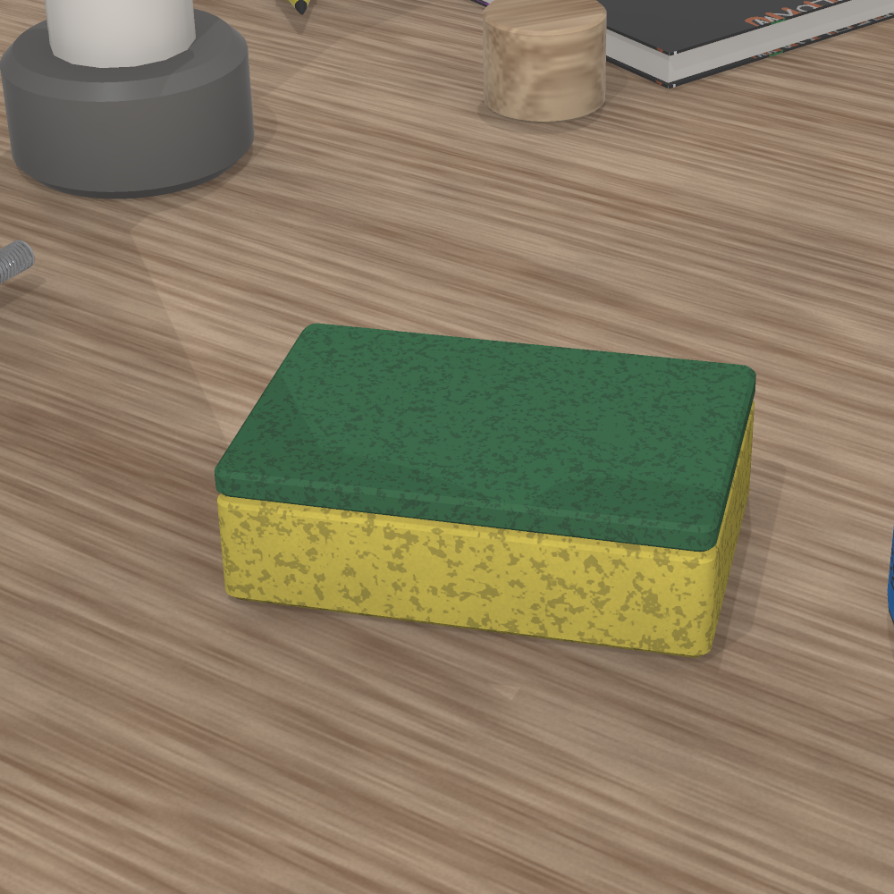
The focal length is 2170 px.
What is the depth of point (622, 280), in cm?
56.4
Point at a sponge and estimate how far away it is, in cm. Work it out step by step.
Location: (492, 487)
Opposite edges: (227, 448), (743, 514)
Span in the image = sqrt((743 - 227)**2 + (514 - 448)**2) = 520 px
Real span ~ 10.7 cm
Distance = focal length * real span / span in the image = 2170 * 10.7 / 520 = 44.7 cm
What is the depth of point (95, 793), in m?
0.395
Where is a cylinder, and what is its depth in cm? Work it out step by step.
Location: (544, 59)
Opposite edges: (484, 61), (605, 61)
Span in the image = 605 - 484 = 121 px
Real span ~ 3.7 cm
Distance = focal length * real span / span in the image = 2170 * 3.7 / 121 = 66.4 cm
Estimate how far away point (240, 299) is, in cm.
56.0
